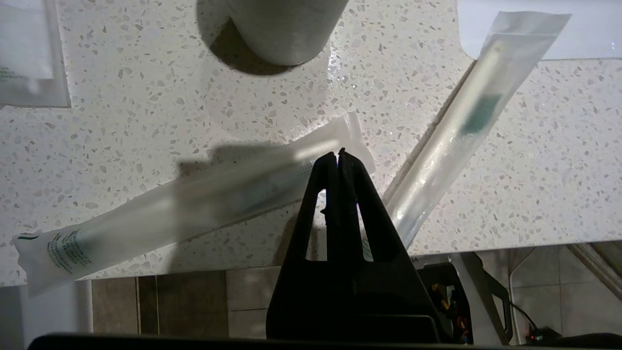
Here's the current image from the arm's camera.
> Tell me the distance from the viewpoint to the spot at (569, 295). I need it in mm. No need to be exact. Use a full sentence.
From the viewpoint of this photo, the spot at (569, 295) is 1137 millimeters away.
> Tell me the distance from the viewpoint to the spot at (254, 61). I need it in mm. No need to be exact. Use a full sentence.
From the viewpoint of this photo, the spot at (254, 61) is 200 millimeters away.
> Tell me the distance from the viewpoint to the spot at (306, 125). I need it in mm. No need to be exact. Use a full sentence.
From the viewpoint of this photo, the spot at (306, 125) is 202 millimeters away.
> Tell me the distance from the viewpoint to the spot at (312, 58). I need it in mm. No need to be exact. Use a full sentence.
From the viewpoint of this photo, the spot at (312, 58) is 202 millimeters away.
> Tell me the distance from the viewpoint to the spot at (171, 139). I need it in mm. No need to be exact. Use a full sentence.
From the viewpoint of this photo, the spot at (171, 139) is 196 millimeters away.
> Tell me the distance from the viewpoint to the spot at (523, 201). I need it in mm. No need to be exact. Use a full sentence.
From the viewpoint of this photo, the spot at (523, 201) is 216 millimeters away.
> Please give distance of the spot at (254, 61) from the spot at (306, 125). I need it in mm. No need to be exact. Use a full sentence.
The distance of the spot at (254, 61) from the spot at (306, 125) is about 52 millimeters.
> In this picture, how far from the camera is the spot at (83, 253), in mm? No need to be exact. Use a full sentence.
The estimated depth of the spot at (83, 253) from the camera is 183 millimeters.
